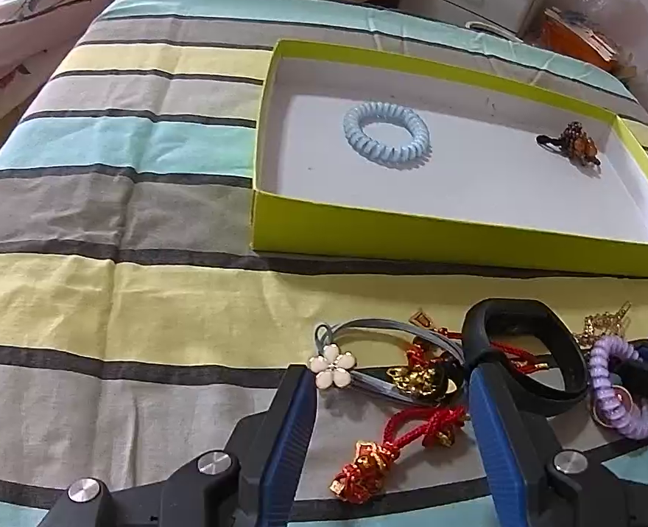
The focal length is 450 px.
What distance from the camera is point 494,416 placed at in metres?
0.090

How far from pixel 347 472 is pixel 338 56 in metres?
0.250

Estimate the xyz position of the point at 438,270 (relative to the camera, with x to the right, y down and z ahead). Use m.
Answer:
(0.055, 0.003, 0.212)

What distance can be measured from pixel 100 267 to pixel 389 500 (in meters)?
0.147

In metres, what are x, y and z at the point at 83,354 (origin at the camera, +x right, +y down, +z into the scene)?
(-0.094, 0.034, 0.155)

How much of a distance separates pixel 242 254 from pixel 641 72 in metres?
1.776

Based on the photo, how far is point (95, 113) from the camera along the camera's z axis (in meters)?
0.238

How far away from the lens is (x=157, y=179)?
216mm

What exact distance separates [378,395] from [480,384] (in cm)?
7.3

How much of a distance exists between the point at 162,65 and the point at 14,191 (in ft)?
0.465

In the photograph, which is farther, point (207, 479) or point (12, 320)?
point (12, 320)

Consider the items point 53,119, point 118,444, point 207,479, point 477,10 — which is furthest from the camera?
point 477,10

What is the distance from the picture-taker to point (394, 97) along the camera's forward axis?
30.0 centimetres

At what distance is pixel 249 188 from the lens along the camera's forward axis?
22.3 centimetres

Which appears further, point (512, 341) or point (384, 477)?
point (512, 341)

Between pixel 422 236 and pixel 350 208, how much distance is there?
3.8 centimetres

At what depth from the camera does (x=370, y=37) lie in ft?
1.176

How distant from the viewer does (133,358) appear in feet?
0.526

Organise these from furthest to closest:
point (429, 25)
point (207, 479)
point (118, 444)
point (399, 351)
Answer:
point (429, 25), point (399, 351), point (118, 444), point (207, 479)

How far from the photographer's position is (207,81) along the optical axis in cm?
27.9

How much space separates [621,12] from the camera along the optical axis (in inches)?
46.89

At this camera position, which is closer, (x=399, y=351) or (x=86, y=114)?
(x=399, y=351)

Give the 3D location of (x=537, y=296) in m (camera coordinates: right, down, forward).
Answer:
(0.109, 0.017, 0.213)
